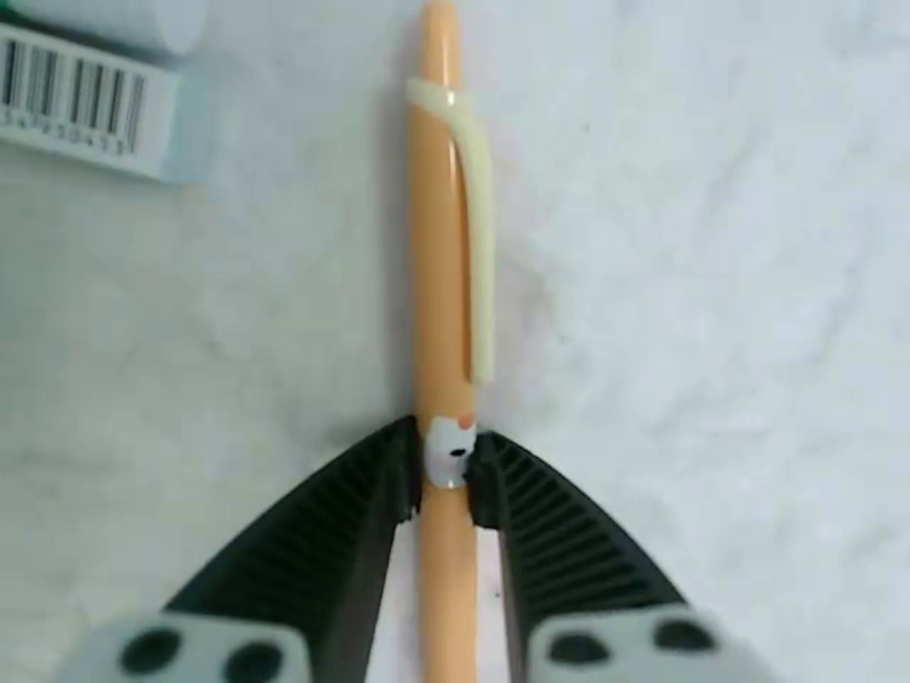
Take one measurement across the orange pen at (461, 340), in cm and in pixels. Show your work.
Actual size ~ 1.5 cm
Edge pixels: (414, 342), (493, 340)
Size in pixels = sqrt((493 - 414)**2 + (342 - 340)**2) = 79 px
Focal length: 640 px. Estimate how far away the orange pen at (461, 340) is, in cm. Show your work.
Distance = focal length * actual size / size in pixels = 640 * 1.5 / 79 = 12.2 cm
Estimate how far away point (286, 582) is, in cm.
8.8
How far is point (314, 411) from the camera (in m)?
0.13
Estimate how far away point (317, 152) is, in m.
0.12
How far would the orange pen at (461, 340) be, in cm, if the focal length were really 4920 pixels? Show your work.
Distance = focal length * actual size / size in pixels = 4920 * 1.5 / 79 = 93.4 cm
